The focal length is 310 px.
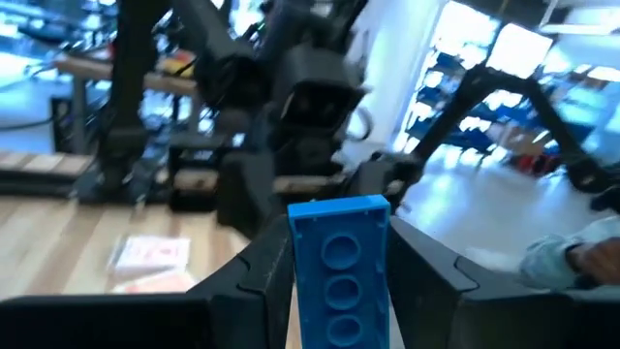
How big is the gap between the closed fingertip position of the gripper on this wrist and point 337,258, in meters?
0.012

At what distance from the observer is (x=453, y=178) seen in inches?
168.39

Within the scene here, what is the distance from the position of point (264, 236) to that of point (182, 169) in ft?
0.423

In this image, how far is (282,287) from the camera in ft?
0.254

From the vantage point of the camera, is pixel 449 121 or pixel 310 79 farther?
pixel 449 121

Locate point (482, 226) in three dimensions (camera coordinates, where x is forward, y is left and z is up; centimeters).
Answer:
(306.7, -168.1, -48.0)

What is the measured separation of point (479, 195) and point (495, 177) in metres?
1.226

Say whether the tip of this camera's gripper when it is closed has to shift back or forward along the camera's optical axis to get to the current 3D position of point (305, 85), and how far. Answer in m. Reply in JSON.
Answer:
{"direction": "forward", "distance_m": 0.085}

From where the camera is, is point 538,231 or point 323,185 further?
point 538,231

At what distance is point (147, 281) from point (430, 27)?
194.90 inches

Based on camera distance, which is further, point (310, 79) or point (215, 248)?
point (215, 248)

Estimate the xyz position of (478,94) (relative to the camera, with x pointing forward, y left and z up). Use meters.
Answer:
(0.615, -0.328, 0.164)

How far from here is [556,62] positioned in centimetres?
475.4

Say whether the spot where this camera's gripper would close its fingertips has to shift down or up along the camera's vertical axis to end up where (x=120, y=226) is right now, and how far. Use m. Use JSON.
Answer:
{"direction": "down", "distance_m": 0.065}

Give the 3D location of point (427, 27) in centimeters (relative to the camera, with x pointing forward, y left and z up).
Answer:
(438.9, -163.0, 211.0)

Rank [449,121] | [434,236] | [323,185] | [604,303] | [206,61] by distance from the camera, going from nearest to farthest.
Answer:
1. [604,303]
2. [323,185]
3. [206,61]
4. [449,121]
5. [434,236]

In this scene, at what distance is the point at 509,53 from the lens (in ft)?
15.994

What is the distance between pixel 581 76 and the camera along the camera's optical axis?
4.575m

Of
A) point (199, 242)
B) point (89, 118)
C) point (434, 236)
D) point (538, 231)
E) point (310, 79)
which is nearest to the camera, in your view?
point (310, 79)

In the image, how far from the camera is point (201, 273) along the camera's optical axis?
0.484 m

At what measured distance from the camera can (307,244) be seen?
10.0cm

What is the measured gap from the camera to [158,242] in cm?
49.4

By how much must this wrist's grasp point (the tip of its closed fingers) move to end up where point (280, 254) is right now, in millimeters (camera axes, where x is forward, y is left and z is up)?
(-34, 18, 0)

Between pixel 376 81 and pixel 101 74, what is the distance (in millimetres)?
3836

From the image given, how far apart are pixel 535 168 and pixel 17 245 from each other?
235.10 inches

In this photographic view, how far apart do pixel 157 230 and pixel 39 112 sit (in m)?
3.342

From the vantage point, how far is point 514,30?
4767 mm
